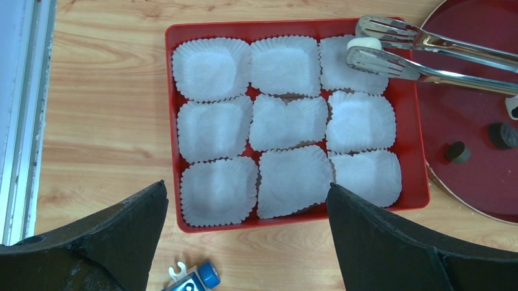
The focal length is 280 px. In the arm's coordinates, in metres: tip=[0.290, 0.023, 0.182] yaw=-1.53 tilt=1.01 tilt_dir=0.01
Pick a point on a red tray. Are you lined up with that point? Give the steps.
Red tray: at (250, 31)
Going straight down, the gripper lands at: (237, 188)
Gap right in the image ≈ 0.011 m
Gap up in the image ≈ 0.172 m
Image right, in the arm's axes = (cos(yaw), sin(yaw)) = (cos(-1.53), sin(-1.53)) = (0.041, -0.999)
Image up, in the arm's axes = (-sin(yaw), cos(yaw)) = (0.999, 0.041)
Move = gap right × image right + gap up × image up = 0.011 × (0.041, -0.999) + 0.172 × (0.999, 0.041) = (0.172, -0.004) m
New position = tip + move = (0.290, 0.023) + (0.172, -0.004) = (0.462, 0.019) m
Distance to move = √(0.172² + (-0.004)²) = 0.172 m
Lined up (within 0.02 m)? 0.172 ≥ 0.02, so no
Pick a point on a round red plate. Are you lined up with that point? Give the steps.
Round red plate: at (476, 20)
Going straight down, the gripper lands at: (237, 188)
Gap right in the image ≈ 0.306 m
Gap up in the image ≈ 0.221 m
Image right, in the arm's axes = (cos(yaw), sin(yaw)) = (cos(-1.53), sin(-1.53)) = (0.041, -0.999)
Image up, in the arm's axes = (-sin(yaw), cos(yaw)) = (0.999, 0.041)
Move = gap right × image right + gap up × image up = 0.306 × (0.041, -0.999) + 0.221 × (0.999, 0.041) = (0.233, -0.297) m
New position = tip + move = (0.290, 0.023) + (0.233, -0.297) = (0.523, -0.274) m
Distance to move = √(0.233² + (-0.297)²) = 0.377 m
Lined up (within 0.02 m)? 0.377 ≥ 0.02, so no
